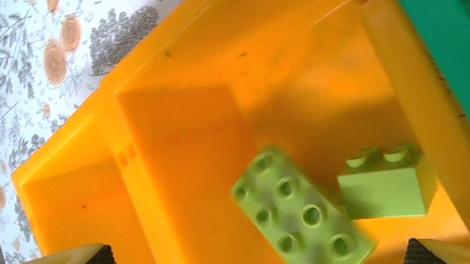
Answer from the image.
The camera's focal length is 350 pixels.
Prompt: Working right-to-left across the frame, which of the smaller brick at x=387, y=180 and the eight-stud brick at x=302, y=224 gets handled last, the smaller brick at x=387, y=180 or the eight-stud brick at x=302, y=224?
A: the eight-stud brick
B: the smaller brick
Response: A

Prompt: Suppose the planner mirrors the frame horizontally. Which side, right or left, holds the green bin at x=450, y=27?
A: left
B: right
Response: A

Prompt: If I'm looking into the lens and want the smaller brick at x=387, y=180 moved next to the eight-stud brick at x=302, y=224, do I move it to my left or right?
A: left
B: right
Response: B

